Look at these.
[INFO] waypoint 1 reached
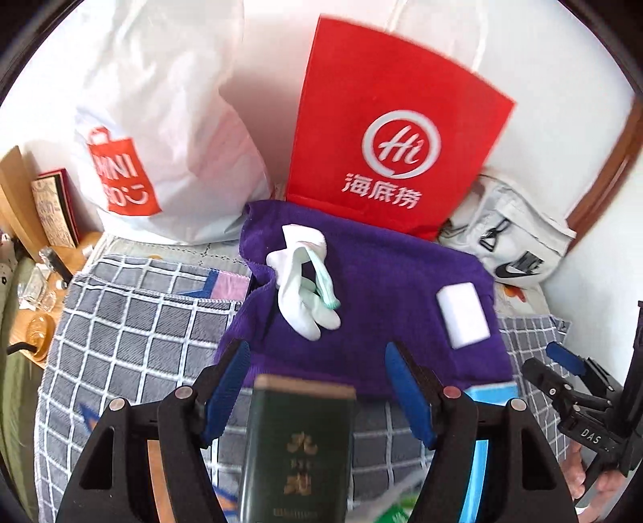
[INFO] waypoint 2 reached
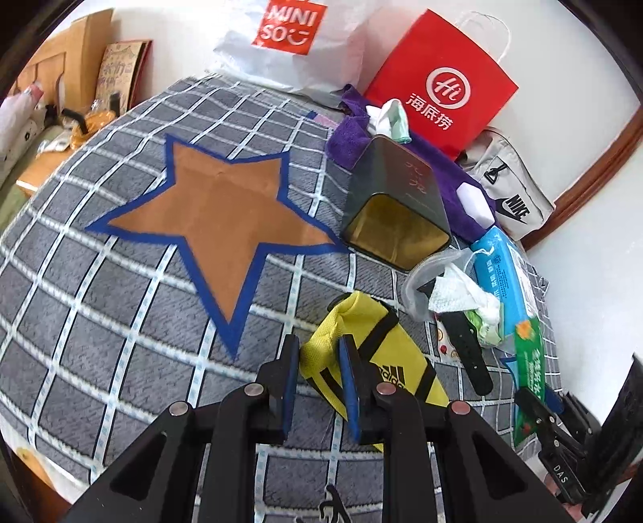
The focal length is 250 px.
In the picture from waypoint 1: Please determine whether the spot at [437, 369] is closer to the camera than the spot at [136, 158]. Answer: no
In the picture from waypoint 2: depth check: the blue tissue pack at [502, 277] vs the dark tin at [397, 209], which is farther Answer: the blue tissue pack
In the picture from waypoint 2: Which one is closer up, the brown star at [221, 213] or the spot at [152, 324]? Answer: the spot at [152, 324]
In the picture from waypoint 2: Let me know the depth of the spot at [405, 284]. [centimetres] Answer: approx. 20.6 cm
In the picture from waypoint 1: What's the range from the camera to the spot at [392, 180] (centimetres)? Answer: approx. 26.8 cm
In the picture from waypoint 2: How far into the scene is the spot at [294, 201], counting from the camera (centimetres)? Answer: approx. 20.3 cm
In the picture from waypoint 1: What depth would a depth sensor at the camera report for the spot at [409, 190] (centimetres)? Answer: approx. 27.5 cm
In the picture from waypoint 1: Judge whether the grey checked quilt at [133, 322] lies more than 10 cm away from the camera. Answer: yes
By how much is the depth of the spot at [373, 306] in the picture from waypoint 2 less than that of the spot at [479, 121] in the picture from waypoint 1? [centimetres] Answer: 3.7 cm
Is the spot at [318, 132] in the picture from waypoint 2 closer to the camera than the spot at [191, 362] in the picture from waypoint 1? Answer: no
